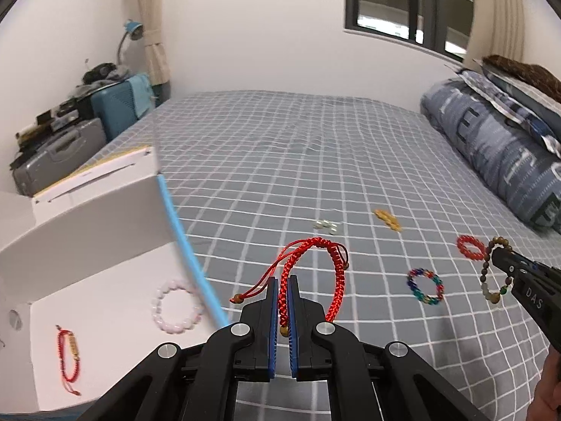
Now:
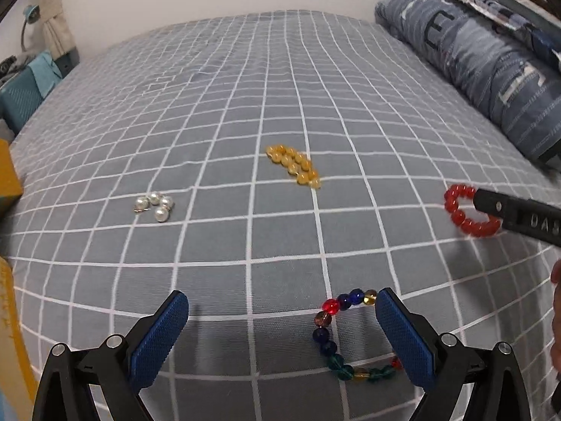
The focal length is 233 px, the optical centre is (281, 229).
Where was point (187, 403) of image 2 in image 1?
[360, 308]
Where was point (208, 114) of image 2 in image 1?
[332, 183]
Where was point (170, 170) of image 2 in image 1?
[326, 212]
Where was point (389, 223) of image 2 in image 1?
[431, 249]
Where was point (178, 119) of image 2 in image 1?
[313, 181]
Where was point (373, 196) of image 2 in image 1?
[424, 237]
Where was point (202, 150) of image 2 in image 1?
[339, 204]
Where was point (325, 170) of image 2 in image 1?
[402, 224]
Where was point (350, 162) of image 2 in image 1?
[412, 222]
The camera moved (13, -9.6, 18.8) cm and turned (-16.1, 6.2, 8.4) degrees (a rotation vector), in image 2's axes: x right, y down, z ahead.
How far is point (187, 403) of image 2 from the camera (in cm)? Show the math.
Match in image 1: (360, 308)
Lens distortion: too large to triangulate
Depth by eye ~ 9.9 cm
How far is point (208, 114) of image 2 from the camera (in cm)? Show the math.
Match in image 1: (332, 183)
Lens distortion: too large to triangulate
Depth by eye ~ 26.7 cm
